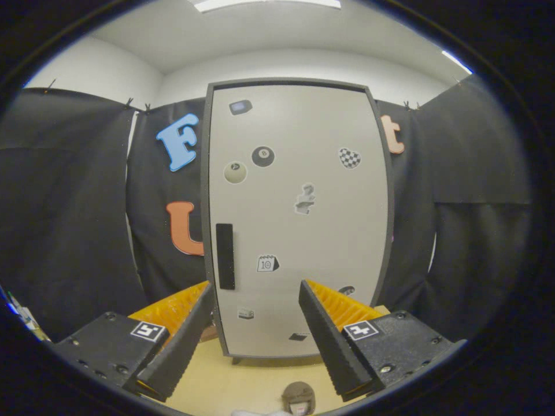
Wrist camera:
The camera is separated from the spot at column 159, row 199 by 886 millimeters.
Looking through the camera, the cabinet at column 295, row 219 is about 350 millimeters away.
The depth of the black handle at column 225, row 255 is 346 millimeters.
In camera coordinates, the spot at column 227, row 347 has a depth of 346 millimeters.
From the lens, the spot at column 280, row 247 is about 351 millimeters away.
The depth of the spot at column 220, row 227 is 346 millimeters.
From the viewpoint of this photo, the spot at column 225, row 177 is 348 millimeters away.
